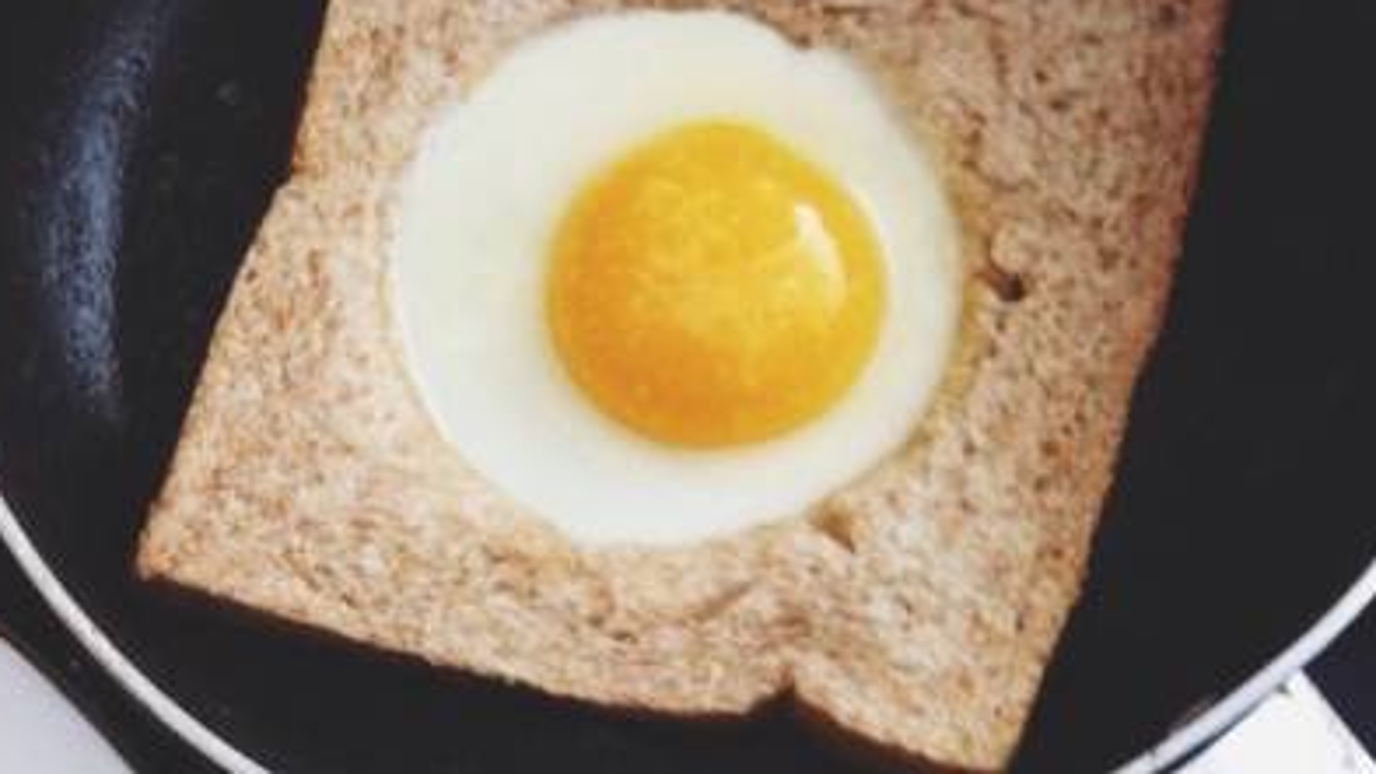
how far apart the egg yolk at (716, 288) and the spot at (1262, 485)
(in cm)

7.3 centimetres.

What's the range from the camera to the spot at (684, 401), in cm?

44.1 centimetres.

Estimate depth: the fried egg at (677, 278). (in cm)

43.7 centimetres.

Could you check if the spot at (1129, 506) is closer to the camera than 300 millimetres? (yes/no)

No.

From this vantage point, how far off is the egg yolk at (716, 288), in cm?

43.7 centimetres.

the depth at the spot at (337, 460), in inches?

17.7 inches.

